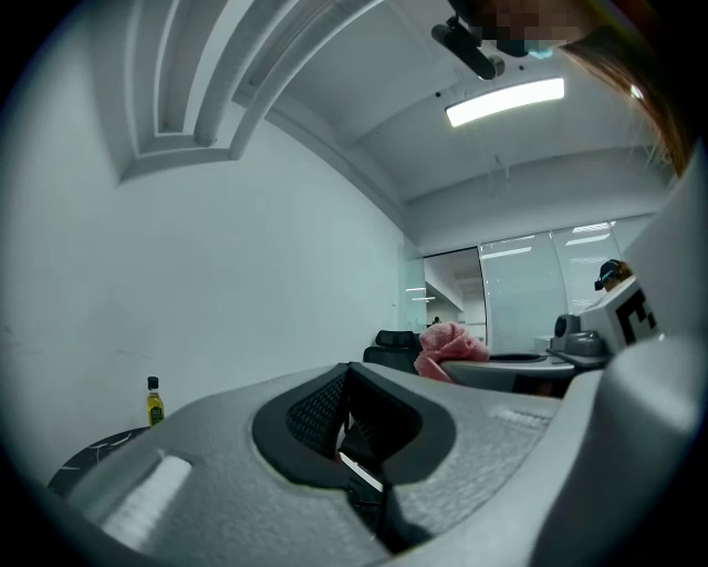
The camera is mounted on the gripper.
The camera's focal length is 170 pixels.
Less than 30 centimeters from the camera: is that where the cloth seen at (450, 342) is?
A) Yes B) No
A) Yes
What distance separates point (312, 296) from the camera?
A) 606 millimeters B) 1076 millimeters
B) 1076 millimeters
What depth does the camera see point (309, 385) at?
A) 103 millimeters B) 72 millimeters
B) 72 millimeters
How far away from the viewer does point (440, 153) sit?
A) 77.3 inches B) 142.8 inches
A) 77.3 inches
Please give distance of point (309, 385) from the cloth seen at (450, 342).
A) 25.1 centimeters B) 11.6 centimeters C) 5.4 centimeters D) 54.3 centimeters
B) 11.6 centimeters
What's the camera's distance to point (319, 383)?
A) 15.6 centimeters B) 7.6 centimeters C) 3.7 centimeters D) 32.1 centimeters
B) 7.6 centimeters
